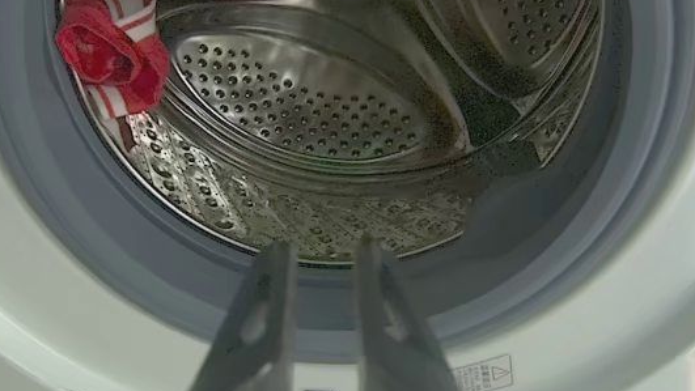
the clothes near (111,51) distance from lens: 40.2 cm
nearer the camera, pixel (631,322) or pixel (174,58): pixel (631,322)
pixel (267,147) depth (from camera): 75.6 cm
